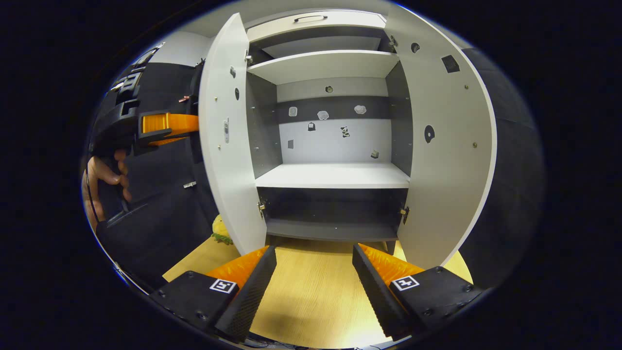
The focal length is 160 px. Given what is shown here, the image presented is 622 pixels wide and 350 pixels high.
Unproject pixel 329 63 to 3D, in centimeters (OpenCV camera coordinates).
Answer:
(6.0, -44.9, 39.1)

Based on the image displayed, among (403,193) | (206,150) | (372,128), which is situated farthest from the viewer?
(372,128)

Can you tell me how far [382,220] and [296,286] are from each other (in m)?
0.398

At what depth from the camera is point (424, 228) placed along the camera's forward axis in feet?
0.842

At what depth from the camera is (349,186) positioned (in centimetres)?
39.2

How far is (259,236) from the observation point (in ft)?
1.481

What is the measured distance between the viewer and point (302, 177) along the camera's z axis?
469mm

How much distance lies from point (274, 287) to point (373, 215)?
18.57 inches

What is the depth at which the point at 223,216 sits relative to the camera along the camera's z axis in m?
0.302

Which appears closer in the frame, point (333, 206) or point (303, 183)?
point (303, 183)

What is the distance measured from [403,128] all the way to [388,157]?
19.7 centimetres

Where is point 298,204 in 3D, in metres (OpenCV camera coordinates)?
(-0.061, 0.131, 0.691)

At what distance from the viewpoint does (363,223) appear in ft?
1.700

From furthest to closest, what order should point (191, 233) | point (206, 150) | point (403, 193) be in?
point (191, 233), point (403, 193), point (206, 150)

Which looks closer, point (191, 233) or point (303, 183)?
point (303, 183)

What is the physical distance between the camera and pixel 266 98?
50.9 centimetres

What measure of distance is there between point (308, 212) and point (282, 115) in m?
0.479

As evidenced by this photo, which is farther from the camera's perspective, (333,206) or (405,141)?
(333,206)

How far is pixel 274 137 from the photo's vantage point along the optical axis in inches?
23.36

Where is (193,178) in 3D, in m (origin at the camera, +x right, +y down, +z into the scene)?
(-0.686, -0.004, 0.711)

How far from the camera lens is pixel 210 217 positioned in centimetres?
80.1

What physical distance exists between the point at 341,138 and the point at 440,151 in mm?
429

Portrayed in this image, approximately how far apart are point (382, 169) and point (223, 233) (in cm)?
67.0
